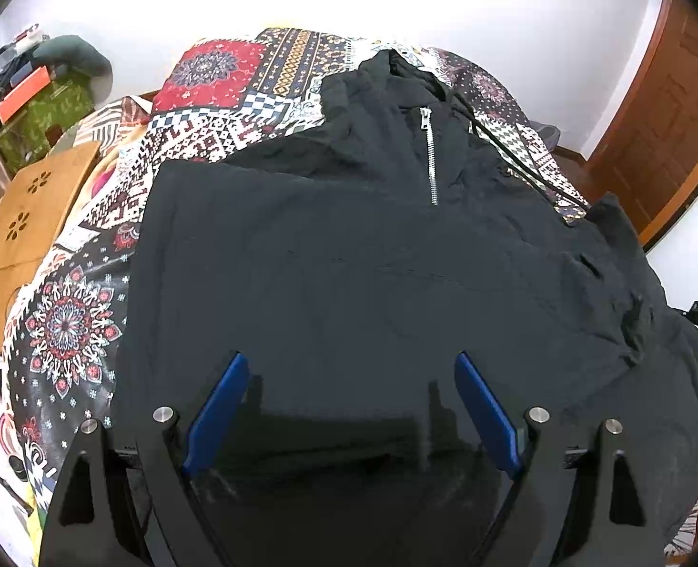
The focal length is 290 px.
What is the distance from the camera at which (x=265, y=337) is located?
0.537 feet

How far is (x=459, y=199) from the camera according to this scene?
26.4 centimetres

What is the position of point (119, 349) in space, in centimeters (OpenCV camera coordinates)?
(-15.3, 4.5, 14.8)

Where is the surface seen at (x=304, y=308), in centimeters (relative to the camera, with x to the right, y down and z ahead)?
(-2.7, 1.5, 17.7)

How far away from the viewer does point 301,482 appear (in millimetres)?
128

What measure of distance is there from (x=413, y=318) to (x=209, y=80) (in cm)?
44.0

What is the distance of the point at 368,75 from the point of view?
300 millimetres

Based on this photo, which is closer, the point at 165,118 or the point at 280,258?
the point at 280,258

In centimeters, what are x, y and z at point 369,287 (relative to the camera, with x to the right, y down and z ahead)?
(1.4, 0.3, 19.7)

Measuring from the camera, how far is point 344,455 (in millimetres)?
138

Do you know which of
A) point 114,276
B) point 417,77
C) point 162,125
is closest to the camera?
point 114,276

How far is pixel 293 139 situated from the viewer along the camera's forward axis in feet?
0.777

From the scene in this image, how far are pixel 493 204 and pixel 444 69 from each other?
416 mm

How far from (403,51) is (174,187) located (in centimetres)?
52.1

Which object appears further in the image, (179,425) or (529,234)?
(529,234)

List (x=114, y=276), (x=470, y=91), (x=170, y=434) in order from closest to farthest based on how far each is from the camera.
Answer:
(x=170, y=434), (x=114, y=276), (x=470, y=91)

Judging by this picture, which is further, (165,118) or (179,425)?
(165,118)

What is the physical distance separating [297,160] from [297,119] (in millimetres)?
103

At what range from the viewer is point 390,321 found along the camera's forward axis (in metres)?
0.187

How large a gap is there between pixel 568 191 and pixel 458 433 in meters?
0.452

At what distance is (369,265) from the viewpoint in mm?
206

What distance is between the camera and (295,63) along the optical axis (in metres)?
0.406

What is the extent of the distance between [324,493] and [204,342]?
0.352ft
